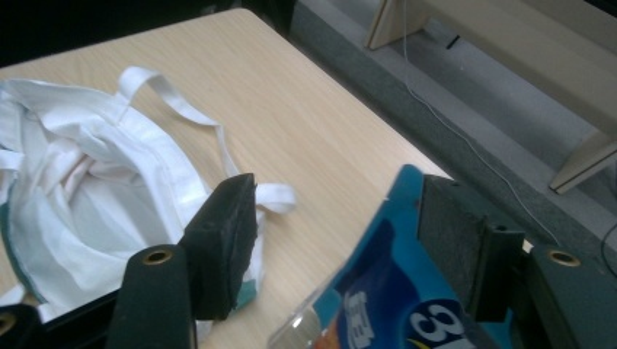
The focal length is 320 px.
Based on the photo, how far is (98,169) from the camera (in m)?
0.369

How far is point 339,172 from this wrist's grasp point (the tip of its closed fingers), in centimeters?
35.7

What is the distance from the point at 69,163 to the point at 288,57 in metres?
0.396

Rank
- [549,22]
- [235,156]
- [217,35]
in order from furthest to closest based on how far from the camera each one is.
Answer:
[549,22] → [217,35] → [235,156]

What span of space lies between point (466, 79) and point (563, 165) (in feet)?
2.215

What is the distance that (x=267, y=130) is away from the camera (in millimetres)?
486

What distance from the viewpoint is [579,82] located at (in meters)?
1.193

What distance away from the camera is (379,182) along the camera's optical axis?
47.1 cm

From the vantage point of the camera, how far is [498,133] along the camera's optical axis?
1.615 meters

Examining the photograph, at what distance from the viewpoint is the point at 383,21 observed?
167.6cm

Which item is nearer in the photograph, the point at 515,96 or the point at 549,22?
the point at 549,22

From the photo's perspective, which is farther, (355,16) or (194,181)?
(355,16)

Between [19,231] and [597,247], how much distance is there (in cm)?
181.8

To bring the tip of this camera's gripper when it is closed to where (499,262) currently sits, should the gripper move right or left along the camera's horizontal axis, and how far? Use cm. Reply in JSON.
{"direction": "right", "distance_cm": 3.3}

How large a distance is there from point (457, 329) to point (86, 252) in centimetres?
30.7

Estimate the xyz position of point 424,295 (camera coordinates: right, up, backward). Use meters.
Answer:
(0.060, -0.062, -0.161)

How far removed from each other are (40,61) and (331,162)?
46.8 centimetres

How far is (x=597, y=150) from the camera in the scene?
1332 millimetres

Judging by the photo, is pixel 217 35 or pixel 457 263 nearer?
pixel 457 263

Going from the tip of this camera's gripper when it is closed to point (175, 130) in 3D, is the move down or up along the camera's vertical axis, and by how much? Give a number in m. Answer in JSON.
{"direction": "up", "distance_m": 0.070}

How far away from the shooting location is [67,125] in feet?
1.181

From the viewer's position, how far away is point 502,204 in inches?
53.20

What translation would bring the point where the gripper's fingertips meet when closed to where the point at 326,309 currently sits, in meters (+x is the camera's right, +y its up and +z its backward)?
(0.010, -0.128, -0.202)

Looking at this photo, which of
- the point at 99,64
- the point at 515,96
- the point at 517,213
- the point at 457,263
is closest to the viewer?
the point at 457,263

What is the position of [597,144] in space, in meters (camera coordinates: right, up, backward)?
(1.300, 0.134, -1.410)

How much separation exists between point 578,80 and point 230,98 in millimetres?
1362

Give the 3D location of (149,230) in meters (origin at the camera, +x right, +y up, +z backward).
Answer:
(-0.182, -0.065, -0.362)
